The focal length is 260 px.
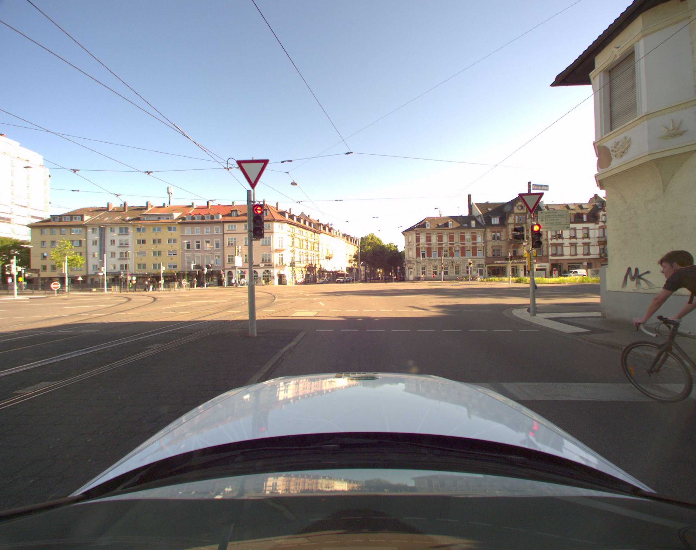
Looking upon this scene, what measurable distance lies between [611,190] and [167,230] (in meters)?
71.8

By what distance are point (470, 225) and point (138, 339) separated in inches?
2434

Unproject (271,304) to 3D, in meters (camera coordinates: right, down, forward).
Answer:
(-4.11, 1.55, 13.18)

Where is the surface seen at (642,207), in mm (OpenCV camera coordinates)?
(7338, -1658, 6602)

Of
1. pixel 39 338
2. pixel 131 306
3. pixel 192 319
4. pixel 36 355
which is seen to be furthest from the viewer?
pixel 131 306

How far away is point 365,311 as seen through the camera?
404 inches

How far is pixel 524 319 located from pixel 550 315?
1014 mm

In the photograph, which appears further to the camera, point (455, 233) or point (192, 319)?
point (455, 233)

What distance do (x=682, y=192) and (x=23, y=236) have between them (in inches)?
4995

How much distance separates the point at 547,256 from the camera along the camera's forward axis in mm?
56916

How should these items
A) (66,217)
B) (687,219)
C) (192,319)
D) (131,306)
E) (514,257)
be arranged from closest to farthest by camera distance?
(687,219)
(192,319)
(131,306)
(514,257)
(66,217)

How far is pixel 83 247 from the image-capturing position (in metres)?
58.7

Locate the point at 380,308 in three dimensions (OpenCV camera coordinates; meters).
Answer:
(1.19, 1.51, 11.21)

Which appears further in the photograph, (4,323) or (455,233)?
(455,233)

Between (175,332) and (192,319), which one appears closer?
(175,332)

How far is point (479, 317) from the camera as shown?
29.7 feet

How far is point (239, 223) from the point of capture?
58247 millimetres

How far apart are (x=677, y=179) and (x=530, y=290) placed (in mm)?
15768

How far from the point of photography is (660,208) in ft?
20.3

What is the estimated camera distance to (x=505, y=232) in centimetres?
5712

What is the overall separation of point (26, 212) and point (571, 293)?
12859 cm

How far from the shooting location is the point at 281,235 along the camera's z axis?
193ft

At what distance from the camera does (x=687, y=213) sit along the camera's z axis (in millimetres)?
5699
